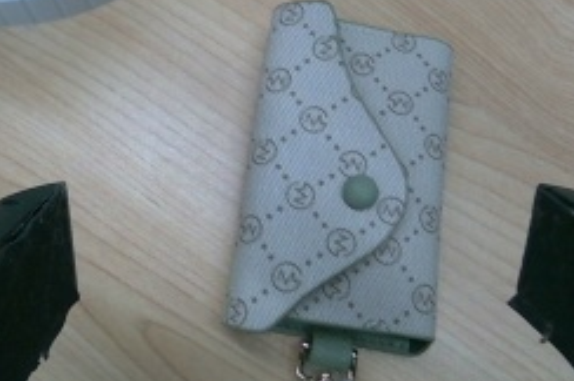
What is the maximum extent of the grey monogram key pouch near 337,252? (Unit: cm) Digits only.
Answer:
10.1
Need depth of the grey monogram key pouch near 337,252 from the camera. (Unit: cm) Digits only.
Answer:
14.6
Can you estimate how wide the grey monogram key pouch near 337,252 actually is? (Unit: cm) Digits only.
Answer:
6.1
